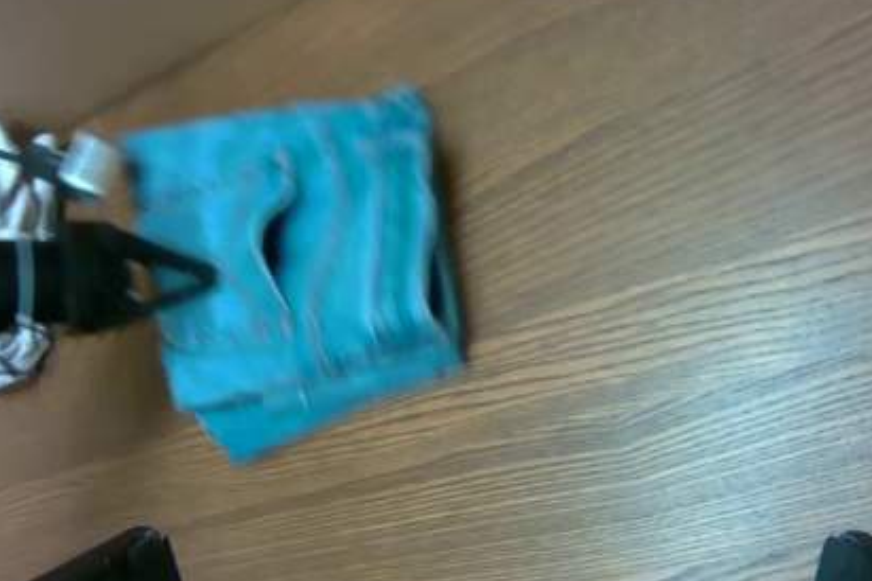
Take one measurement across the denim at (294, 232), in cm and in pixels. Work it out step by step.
Real size ≈ 21.8 cm
Endpoints: (273, 111), (328, 420)
Apparent size = √((328 − 273)² + (420 − 111)²) = 314 px
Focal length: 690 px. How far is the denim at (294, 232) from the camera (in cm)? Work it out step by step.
Distance = focal length × real size ÷ apparent size = 690 × 21.8 ÷ 314 = 47.9 cm
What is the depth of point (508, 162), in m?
0.488
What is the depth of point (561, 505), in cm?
40.7
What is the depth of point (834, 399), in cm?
35.9
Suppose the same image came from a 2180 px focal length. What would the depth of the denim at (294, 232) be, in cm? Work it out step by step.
Distance = focal length × real size ÷ apparent size = 2180 × 21.8 ÷ 314 = 151.4 cm
